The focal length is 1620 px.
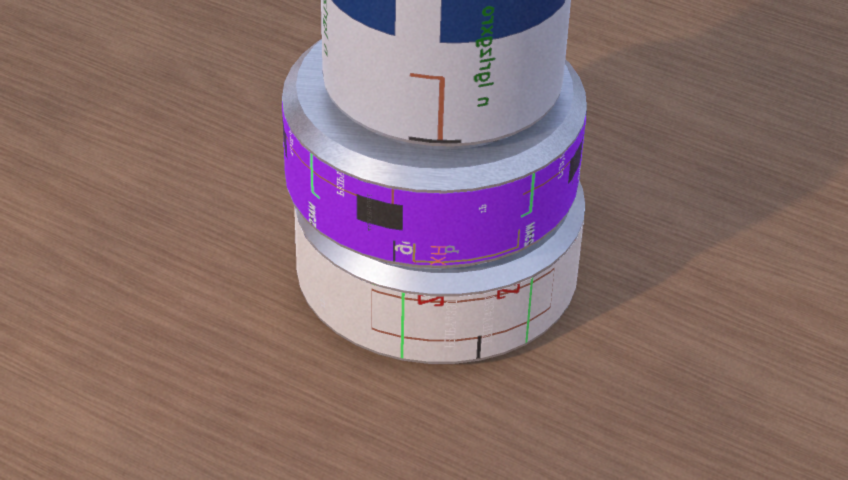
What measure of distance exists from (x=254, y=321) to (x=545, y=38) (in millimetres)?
128

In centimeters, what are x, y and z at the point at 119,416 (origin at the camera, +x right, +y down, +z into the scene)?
(-8.4, 4.9, 44.6)

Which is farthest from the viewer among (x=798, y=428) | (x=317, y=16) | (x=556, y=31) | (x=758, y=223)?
(x=317, y=16)

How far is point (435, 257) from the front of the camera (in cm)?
43.5

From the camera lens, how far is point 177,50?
58.3cm

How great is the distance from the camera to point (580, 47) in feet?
1.936

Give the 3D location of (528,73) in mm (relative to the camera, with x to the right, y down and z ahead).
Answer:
(27, -43, 415)

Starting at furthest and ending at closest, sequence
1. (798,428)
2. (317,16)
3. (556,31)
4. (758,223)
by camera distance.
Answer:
(317,16) → (758,223) → (798,428) → (556,31)

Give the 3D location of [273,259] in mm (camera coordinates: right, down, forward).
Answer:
(-46, 6, 498)

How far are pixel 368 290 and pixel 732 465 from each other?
110 mm

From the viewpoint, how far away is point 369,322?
45.5 centimetres

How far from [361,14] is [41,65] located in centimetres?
20.8

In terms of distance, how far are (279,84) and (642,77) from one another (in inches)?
5.08

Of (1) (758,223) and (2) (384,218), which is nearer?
(2) (384,218)

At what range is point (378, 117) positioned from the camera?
0.421 meters

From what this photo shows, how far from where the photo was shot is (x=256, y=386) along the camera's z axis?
45.6 centimetres

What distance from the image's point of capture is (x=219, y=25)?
59.6 centimetres

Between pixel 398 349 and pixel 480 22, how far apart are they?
106 mm

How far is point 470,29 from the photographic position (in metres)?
0.398

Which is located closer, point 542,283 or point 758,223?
point 542,283

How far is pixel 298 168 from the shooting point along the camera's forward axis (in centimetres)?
44.3

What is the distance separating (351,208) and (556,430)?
0.084 metres
